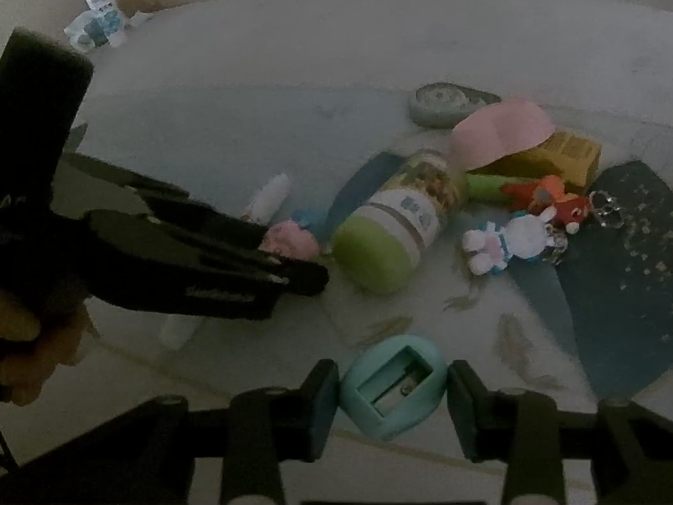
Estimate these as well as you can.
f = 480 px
what is distance of the teal pencil sharpener to the camera
Tell me briefly.
Estimated at 12.2 cm.

will need to grip the teal pencil sharpener, how wide is it
Tell me briefly.
About 2.8 cm across.

